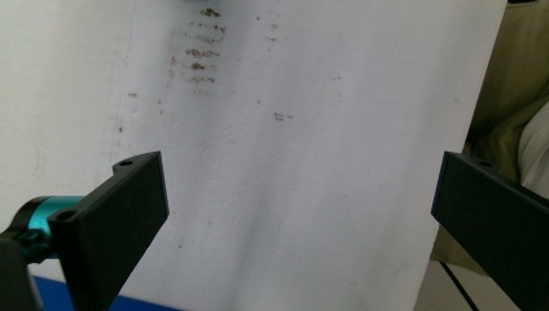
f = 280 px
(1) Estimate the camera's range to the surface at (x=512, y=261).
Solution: ~7.0 centimeters
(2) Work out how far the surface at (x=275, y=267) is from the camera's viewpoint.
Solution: ~25.3 centimeters
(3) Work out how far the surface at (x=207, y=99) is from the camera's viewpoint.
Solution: ~24.0 centimeters
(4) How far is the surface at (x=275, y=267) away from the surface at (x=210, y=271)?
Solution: ~5.9 centimeters
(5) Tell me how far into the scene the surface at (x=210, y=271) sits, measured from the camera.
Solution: ~25.3 centimeters
